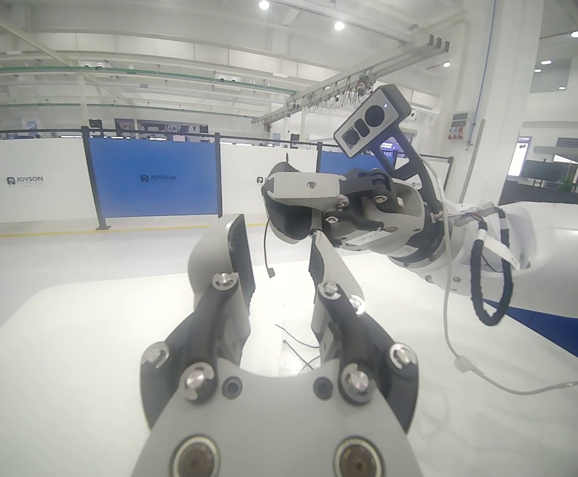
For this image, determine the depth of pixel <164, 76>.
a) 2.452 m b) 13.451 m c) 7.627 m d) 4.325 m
d) 4.325 m

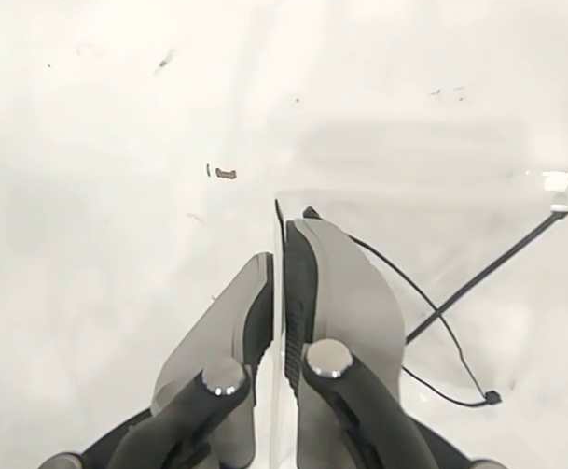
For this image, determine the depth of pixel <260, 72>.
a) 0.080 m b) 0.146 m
b) 0.146 m

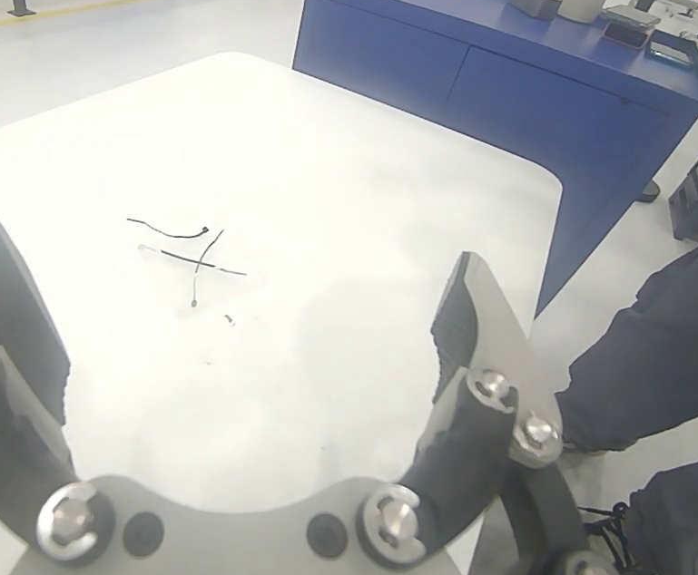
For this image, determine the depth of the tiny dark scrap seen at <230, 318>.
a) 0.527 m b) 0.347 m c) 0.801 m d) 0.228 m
b) 0.347 m

